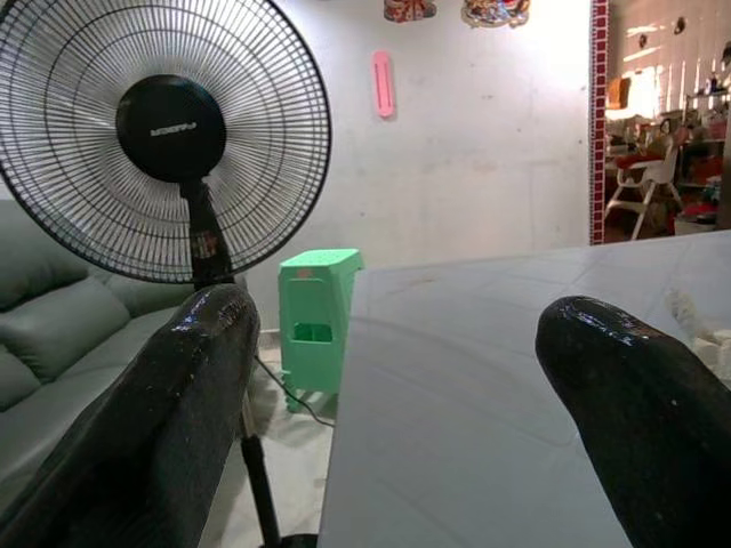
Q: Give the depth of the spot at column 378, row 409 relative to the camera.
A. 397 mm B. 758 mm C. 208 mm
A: A
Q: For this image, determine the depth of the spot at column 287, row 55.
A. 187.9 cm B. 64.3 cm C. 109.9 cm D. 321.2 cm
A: B
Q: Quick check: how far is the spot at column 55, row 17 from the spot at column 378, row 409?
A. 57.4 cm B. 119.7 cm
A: A
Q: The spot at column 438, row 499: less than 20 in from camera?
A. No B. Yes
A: B
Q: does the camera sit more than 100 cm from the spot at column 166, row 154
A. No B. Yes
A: A
